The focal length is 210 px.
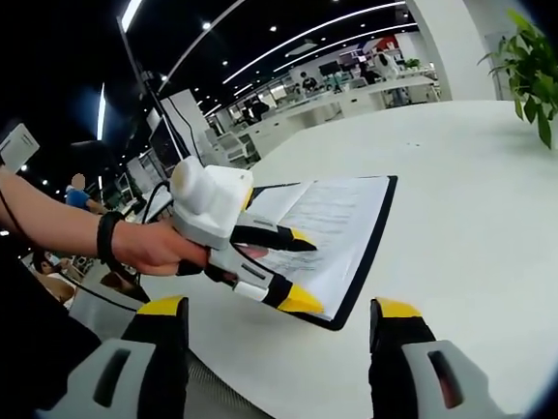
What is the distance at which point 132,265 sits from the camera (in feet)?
0.610

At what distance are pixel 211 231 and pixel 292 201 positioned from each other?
0.298 meters

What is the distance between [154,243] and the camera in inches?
7.12

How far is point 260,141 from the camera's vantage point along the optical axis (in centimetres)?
299.1

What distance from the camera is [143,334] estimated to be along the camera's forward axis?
3.28 inches

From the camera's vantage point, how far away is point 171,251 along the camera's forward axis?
0.609ft

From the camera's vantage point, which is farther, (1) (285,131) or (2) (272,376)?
(1) (285,131)

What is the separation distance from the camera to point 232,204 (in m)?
0.174

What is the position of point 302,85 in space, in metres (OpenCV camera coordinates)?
(0.694, -3.650, 5.224)

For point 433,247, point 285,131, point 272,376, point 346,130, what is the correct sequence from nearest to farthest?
point 272,376 < point 433,247 < point 346,130 < point 285,131

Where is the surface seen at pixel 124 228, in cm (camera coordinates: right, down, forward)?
(-17.5, 2.1, 18.3)

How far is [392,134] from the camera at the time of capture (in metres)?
0.556

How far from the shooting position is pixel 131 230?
0.601ft

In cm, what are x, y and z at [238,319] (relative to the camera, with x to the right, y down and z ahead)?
(-5.6, 15.3, 25.2)

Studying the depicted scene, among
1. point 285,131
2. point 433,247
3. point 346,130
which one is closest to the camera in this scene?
point 433,247

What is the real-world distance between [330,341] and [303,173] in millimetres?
480

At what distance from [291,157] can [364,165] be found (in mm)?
379

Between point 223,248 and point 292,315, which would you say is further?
point 292,315

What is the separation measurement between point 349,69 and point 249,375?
18.108 ft

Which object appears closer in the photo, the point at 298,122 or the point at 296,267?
the point at 296,267

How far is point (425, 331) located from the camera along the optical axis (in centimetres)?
7.8

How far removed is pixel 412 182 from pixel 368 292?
9.44 inches

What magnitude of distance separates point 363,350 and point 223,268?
16.0 cm
